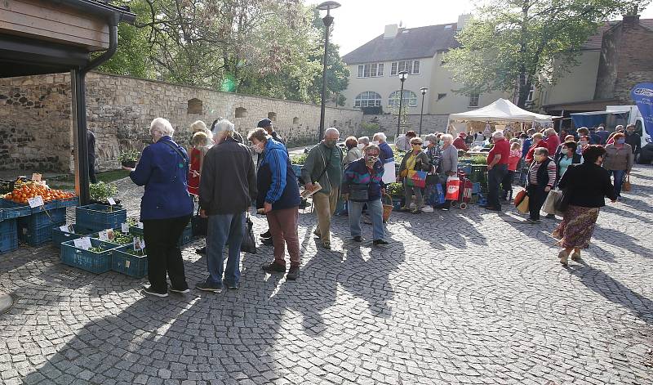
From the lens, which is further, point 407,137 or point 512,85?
point 512,85

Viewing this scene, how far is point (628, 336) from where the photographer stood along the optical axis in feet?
12.5

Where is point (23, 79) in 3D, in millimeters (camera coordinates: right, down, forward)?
(-8929, -3317, 11367)

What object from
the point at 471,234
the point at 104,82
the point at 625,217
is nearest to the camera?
the point at 471,234

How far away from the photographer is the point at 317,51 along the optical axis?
31141 mm

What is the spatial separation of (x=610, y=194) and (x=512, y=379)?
382cm

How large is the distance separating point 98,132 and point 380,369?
1168 centimetres

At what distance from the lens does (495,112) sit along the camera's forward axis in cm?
1691

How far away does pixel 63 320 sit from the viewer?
11.6ft

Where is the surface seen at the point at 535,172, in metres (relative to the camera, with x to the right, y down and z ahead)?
(4.21, -0.40, 7.79)

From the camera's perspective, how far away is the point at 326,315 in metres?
3.97

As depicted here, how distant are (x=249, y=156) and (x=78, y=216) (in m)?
3.20

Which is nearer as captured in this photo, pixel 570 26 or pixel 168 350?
pixel 168 350

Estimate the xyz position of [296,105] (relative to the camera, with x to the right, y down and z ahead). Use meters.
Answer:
(-1.85, -5.43, 23.98)

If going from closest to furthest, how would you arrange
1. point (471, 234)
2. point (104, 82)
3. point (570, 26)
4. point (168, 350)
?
point (168, 350) < point (471, 234) < point (104, 82) < point (570, 26)

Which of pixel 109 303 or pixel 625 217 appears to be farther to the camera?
pixel 625 217

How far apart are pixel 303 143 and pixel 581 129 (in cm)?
1725

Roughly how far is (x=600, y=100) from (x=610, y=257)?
26742 millimetres

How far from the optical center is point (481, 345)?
11.6 ft

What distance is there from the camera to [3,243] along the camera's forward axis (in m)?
4.98

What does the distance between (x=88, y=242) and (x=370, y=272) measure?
3.60m

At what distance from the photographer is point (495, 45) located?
94.3 ft

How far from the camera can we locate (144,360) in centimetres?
304
